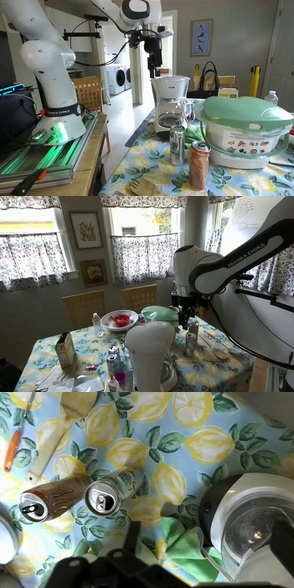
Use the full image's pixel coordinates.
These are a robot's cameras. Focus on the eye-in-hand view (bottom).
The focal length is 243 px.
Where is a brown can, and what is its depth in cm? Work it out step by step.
Position in the image: (63, 495)
Opposite edges: (50, 482), (61, 514)
Apparent size = √((61 − 50)² + (514 − 482)²) = 34 px
Real size ≈ 6.0 cm
Distance from the camera = focal length × real size ÷ apparent size = 243 × 6.0 ÷ 34 = 42.9 cm
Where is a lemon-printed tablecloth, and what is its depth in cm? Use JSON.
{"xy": [170, 422], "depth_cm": 46.1}
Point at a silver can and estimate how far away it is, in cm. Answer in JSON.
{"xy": [115, 490], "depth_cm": 36.1}
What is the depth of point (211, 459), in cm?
46.9
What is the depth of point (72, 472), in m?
0.531
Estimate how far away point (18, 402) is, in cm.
50.4
